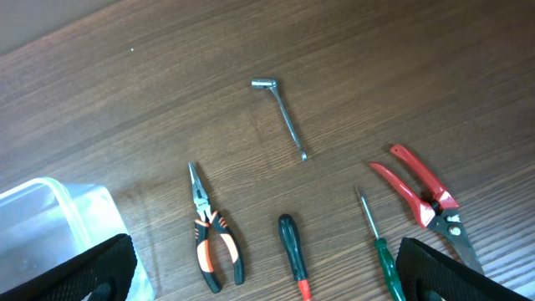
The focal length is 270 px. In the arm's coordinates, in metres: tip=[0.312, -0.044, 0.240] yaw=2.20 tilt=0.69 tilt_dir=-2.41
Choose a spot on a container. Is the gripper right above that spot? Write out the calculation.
Container: pixel (48, 221)
Spot straight below the gripper: (283, 229)
Error right in the picture ≈ -0.329 m
Error up in the picture ≈ 0.006 m
Picture right, in the arm's axes = (cos(yaw), sin(yaw)) = (cos(2.20), sin(2.20)) = (-0.589, 0.808)
Picture up, in the arm's axes = (-sin(yaw), cos(yaw)) = (-0.808, -0.589)
Move = error right × picture right + error up × picture up = -0.329 × (-0.589, 0.808) + 0.006 × (-0.808, -0.589) = (0.189, -0.269) m
Target = tip + move = (0.312, -0.044) + (0.189, -0.269) = (0.501, -0.313) m
Distance to move = √(0.189² + (-0.269)²) = 0.329 m
Lined up (within 0.02 m)? 0.329 ≥ 0.02, so no
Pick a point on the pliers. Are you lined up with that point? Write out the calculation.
Pliers: pixel (435, 212)
Spot straight below the gripper: (283, 229)
Error right in the picture ≈ 0.178 m
Error up in the picture ≈ 0.019 m
Picture right, in the arm's axes = (cos(yaw), sin(yaw)) = (cos(2.20), sin(2.20)) = (-0.589, 0.808)
Picture up, in the arm's axes = (-sin(yaw), cos(yaw)) = (-0.808, -0.589)
Move = error right × picture right + error up × picture up = 0.178 × (-0.589, 0.808) + 0.019 × (-0.808, -0.589) = (-0.120, 0.133) m
Target = tip + move = (0.312, -0.044) + (-0.120, 0.133) = (0.192, 0.089) m
Distance to move = √((-0.120)² + 0.133²) = 0.179 m
Lined up (within 0.02 m)? 0.179 ≥ 0.02, so no
